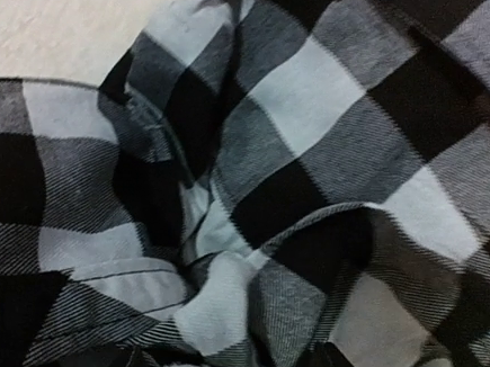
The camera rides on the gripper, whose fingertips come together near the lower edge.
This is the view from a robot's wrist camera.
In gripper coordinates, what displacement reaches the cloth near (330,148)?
1.5 inches right, 1.5 inches up and 2.4 inches forward

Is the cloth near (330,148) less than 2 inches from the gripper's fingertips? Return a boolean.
False

